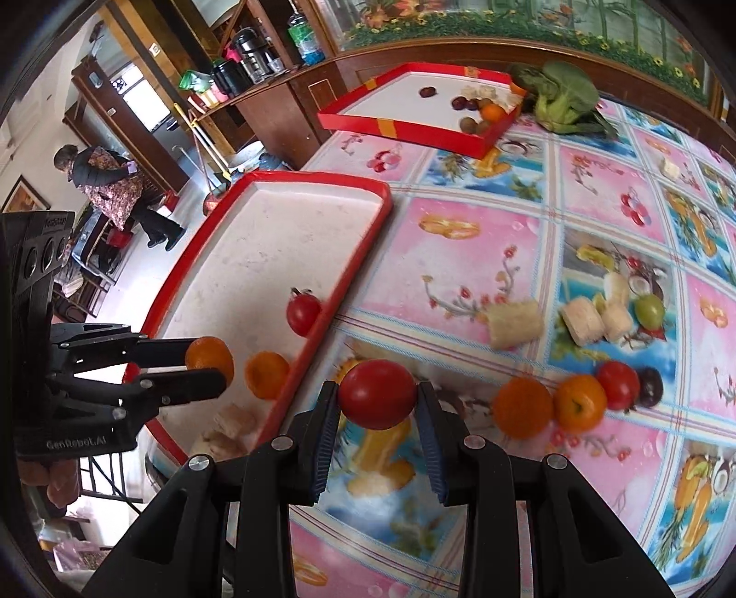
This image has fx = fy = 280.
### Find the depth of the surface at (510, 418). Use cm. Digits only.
13.5

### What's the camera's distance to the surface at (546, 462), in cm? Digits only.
6.5

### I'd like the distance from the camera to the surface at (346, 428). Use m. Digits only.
0.183

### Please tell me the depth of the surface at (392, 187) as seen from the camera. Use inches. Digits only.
10.8

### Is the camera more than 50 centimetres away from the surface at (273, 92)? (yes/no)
Yes

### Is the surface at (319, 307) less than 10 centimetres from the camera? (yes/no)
No

